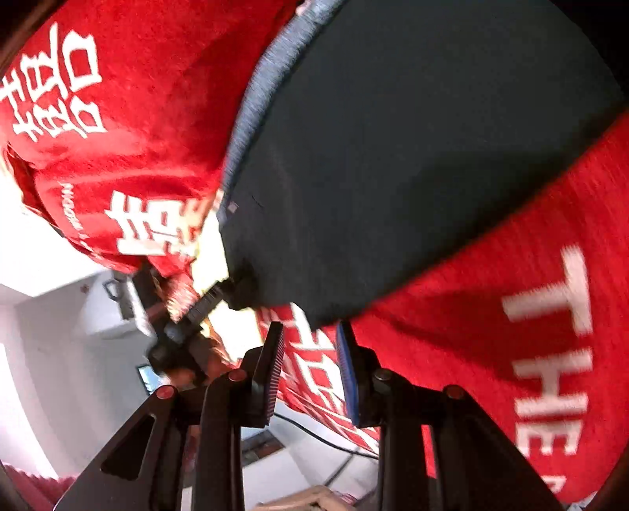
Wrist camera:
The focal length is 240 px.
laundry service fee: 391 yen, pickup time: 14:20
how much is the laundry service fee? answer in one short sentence the laundry service fee is 391 yen.
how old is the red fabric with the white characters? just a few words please can't tell from the photo
Under 6 centimetres from the camera, the point at pixel (413,157)? no
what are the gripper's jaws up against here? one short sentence they're up against red fabric with white lettering and a dark piece of cloth.
I'd like the distance from the camera to point (279,102). 17.2 centimetres
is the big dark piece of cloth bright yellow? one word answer no
Work out how much farther point (453,330) lies from the camera than the red cover at pixel (511,315) does. 2.9 centimetres
What's the depth to point (405,399)? 6.3 centimetres
